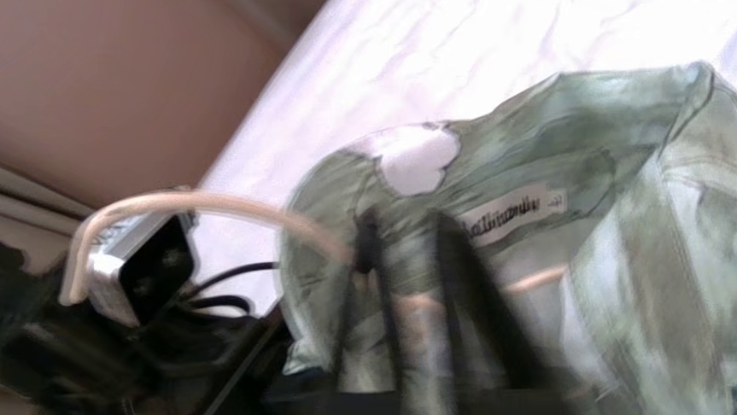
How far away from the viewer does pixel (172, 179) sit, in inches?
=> 69.0 in.
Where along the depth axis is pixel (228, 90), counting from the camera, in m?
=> 1.720 m.
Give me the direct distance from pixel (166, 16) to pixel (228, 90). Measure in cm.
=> 27.8 cm.
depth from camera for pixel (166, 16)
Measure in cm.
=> 152.5 cm.
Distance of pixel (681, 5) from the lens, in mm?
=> 586 mm.
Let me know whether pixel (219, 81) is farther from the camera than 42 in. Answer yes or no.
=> Yes.
